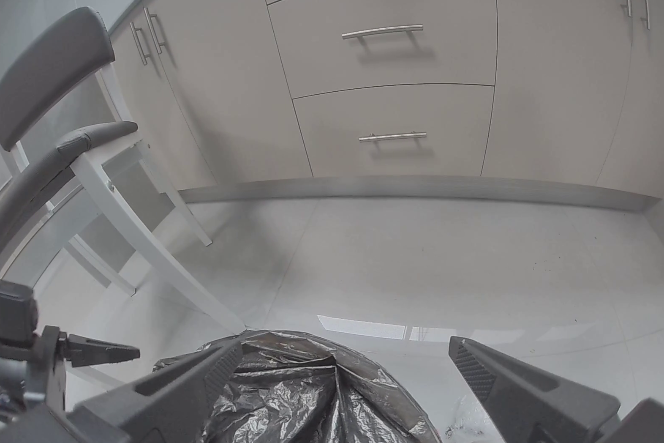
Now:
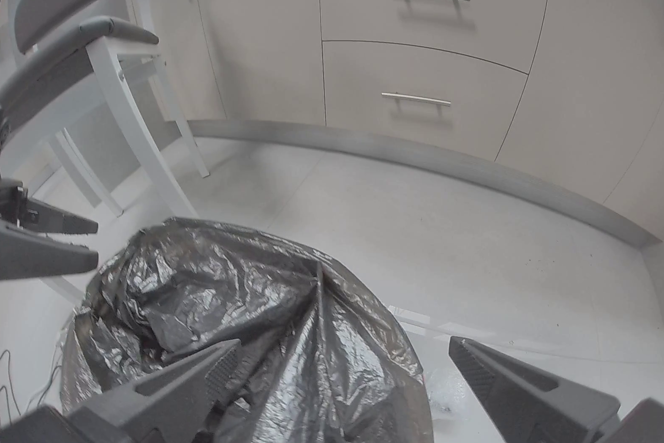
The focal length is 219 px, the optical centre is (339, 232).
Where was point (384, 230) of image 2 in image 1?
[389, 269]
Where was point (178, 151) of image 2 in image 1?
[176, 223]
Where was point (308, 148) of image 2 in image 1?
[301, 198]
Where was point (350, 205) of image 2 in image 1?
[352, 251]
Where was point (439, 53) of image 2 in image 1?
[405, 88]
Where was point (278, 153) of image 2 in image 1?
[274, 209]
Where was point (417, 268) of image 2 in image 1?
[427, 301]
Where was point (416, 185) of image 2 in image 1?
[411, 215]
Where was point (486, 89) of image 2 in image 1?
[457, 111]
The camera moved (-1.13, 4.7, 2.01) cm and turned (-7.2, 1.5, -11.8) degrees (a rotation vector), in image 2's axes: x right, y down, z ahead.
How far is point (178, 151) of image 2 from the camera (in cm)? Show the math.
Same point in image 1: (176, 223)
Lens distortion: too large to triangulate
Depth by eye ≈ 77.1 cm
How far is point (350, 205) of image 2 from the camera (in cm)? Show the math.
Same point in image 1: (352, 251)
Lens distortion: small
Corrected for the turn = (352, 251) rotated by (7.2, -1.5, 11.8) degrees = (345, 225)
Disparity in y = 225 - 205 = 20 px
Pixels from centre = 225 - 232 = -7 px
Depth = (focal length · move down - pixels from centre · move ahead) / disparity = (219 · 4.7 - (-7) · 2.01) / 20 = (1029.3 - (-14.07)) / 20 = 1043.37 / 20 = 52.2 cm
